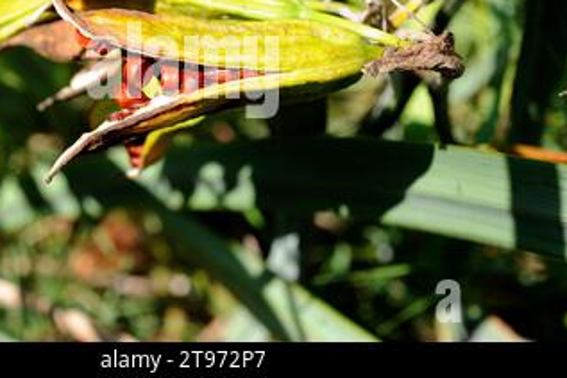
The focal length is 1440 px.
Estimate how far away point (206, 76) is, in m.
0.25
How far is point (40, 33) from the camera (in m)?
0.29
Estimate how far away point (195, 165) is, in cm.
36.5
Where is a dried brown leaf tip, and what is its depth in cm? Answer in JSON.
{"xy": [421, 58], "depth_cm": 24.5}
